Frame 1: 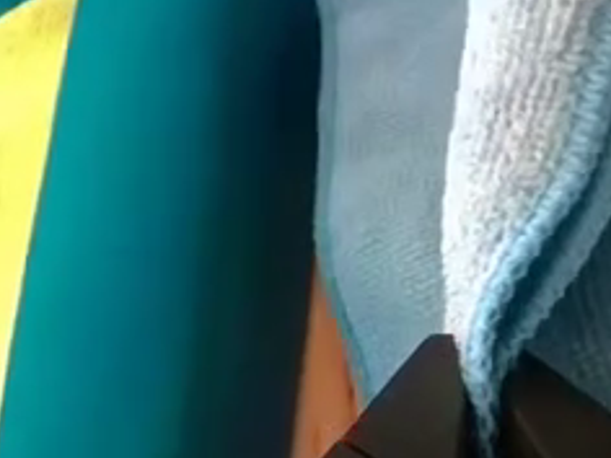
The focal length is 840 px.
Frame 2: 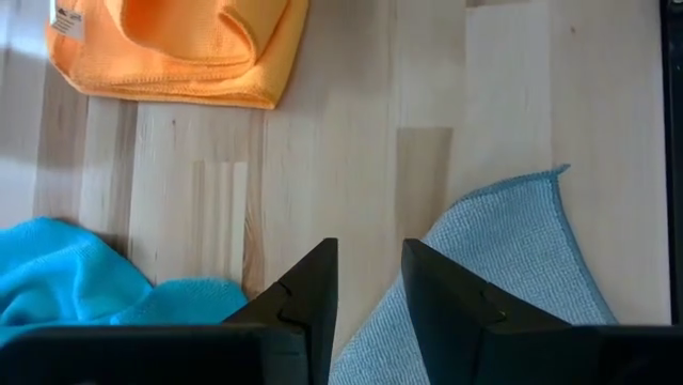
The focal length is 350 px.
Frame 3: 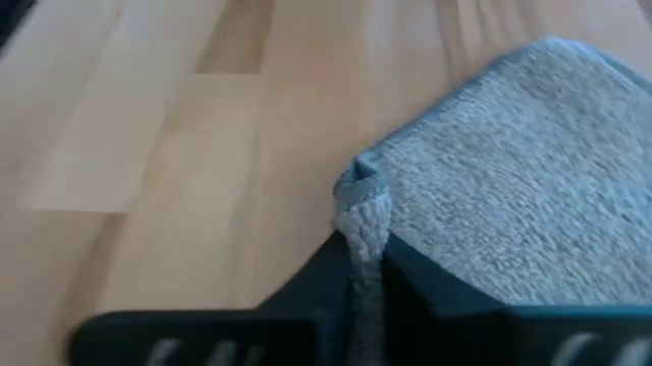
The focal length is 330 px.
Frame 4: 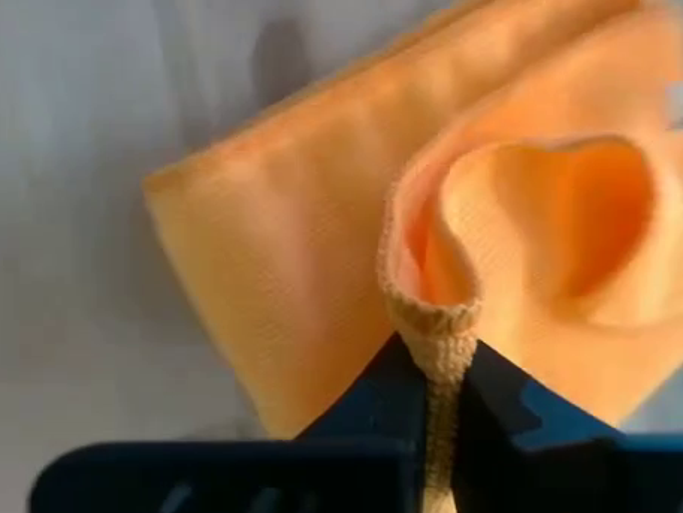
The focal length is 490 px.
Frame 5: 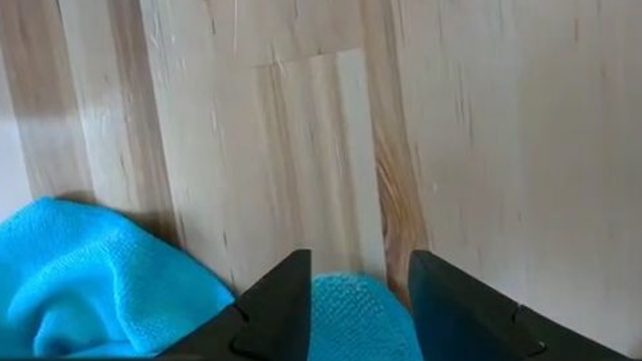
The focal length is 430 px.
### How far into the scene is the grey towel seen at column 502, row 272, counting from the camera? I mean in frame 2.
179 millimetres

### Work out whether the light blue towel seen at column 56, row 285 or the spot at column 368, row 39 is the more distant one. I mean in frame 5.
the light blue towel seen at column 56, row 285

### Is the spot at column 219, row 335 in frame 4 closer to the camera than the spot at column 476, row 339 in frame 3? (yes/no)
no

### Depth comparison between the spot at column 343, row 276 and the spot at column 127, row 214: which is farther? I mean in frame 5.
the spot at column 127, row 214

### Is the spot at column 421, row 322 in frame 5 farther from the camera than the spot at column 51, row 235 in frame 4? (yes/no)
no

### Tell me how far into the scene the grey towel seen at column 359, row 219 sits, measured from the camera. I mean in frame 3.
90 millimetres

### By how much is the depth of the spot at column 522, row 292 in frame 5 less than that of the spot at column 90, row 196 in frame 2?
117 millimetres

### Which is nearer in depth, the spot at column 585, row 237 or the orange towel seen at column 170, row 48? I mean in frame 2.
the spot at column 585, row 237

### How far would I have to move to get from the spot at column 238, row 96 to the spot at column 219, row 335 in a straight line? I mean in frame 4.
66 millimetres

